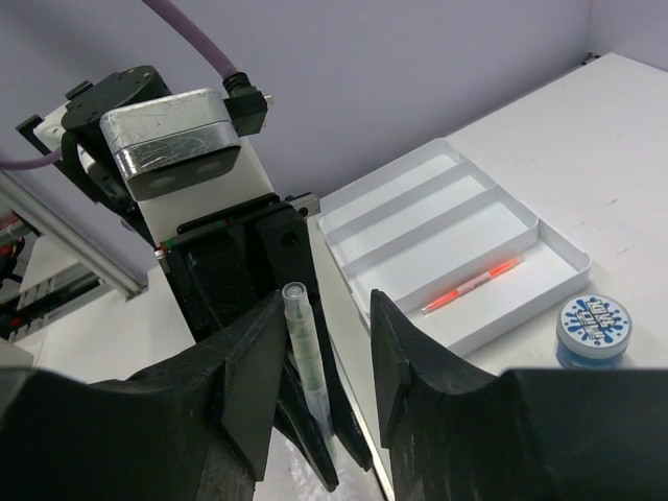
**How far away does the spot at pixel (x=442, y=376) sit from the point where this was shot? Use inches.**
2.9 inches

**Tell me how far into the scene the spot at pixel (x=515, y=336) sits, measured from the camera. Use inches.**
19.0 inches

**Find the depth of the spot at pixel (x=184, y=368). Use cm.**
7.7 centimetres

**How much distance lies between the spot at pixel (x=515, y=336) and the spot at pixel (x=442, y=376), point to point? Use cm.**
45.6 centimetres

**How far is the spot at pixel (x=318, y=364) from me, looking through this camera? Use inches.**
6.6 inches

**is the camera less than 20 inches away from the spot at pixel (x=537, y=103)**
no

